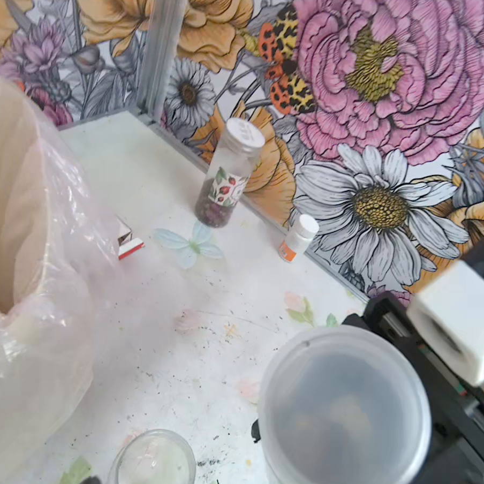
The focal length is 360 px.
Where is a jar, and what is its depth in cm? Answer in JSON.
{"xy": [237, 152], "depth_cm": 54.3}
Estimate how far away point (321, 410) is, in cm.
11.7
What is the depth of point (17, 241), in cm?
21.1
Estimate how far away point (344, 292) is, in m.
0.715
